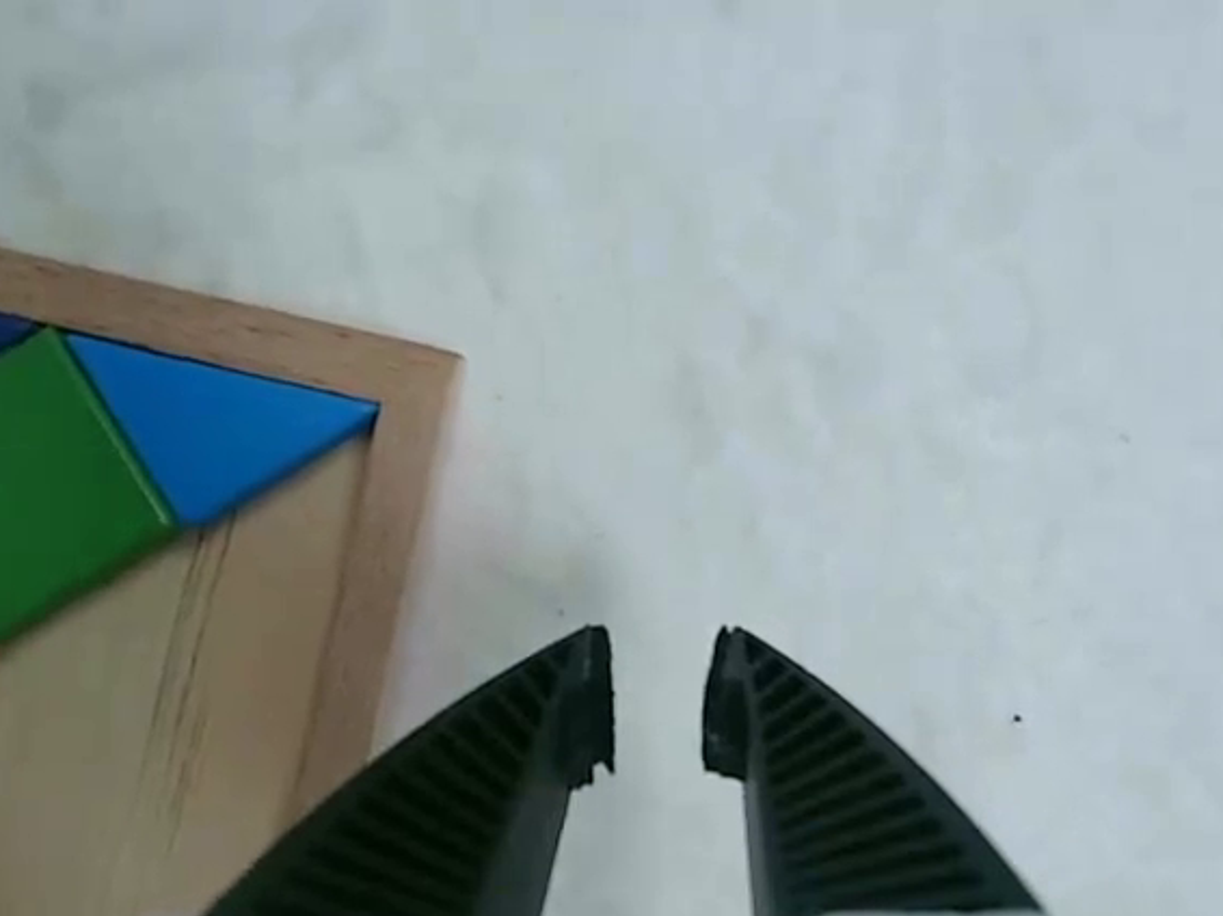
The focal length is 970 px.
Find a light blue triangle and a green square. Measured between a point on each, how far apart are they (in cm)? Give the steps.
Light blue triangle: pixel (212, 422), depth ≈ 14.3 cm
Green square: pixel (29, 478), depth ≈ 14.1 cm
Gap in the image plane ≈ 2.7 cm
Depth gap = 14.3 - 14.1 = 0.2 cm
Distance = √(gap in the image plane² + depth gap²) = √(2.7² + 0.2²) = 2.7 cm
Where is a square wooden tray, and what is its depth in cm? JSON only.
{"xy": [407, 543], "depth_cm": 14.8}
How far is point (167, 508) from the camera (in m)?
0.14
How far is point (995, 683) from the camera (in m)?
0.15
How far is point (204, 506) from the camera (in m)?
0.14
